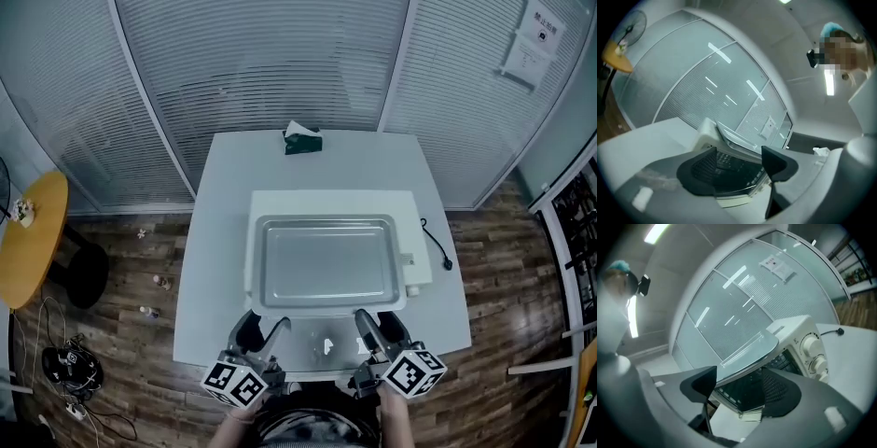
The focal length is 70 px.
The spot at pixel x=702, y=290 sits 39 inches from the camera.
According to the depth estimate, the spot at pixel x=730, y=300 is 35 inches from the camera.
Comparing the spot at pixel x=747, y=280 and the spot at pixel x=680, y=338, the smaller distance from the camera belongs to the spot at pixel x=747, y=280.
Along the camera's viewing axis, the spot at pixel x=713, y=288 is 37 inches out.
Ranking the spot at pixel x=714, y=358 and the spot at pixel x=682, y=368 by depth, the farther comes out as the spot at pixel x=682, y=368.
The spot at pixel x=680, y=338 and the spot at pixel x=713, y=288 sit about 61 inches from each other.
